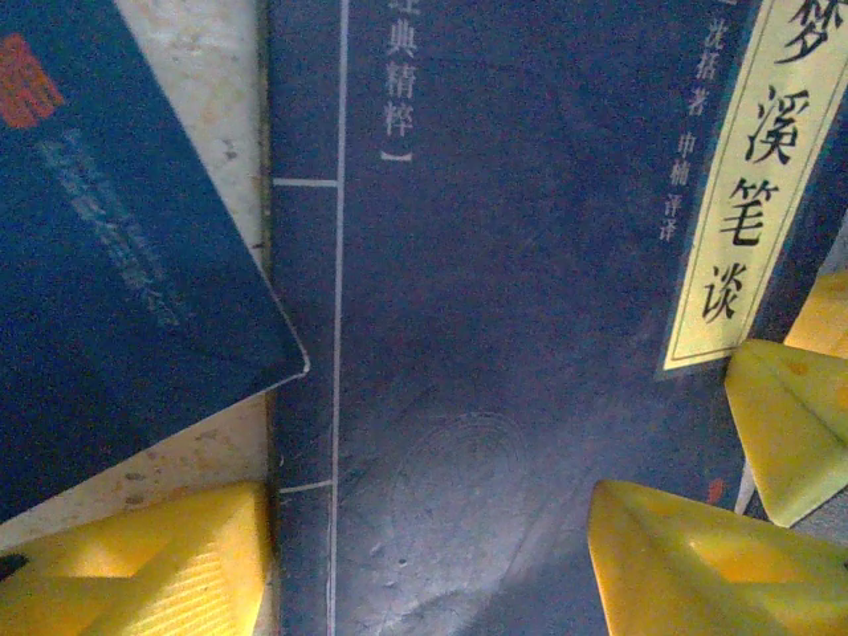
the yellow label left-right offset relative to the gripper = right 7 cm
the yellow label distance along gripper axis = 4 cm
required vertical TCP shift to the yellow label, wrist frame = up 7 cm
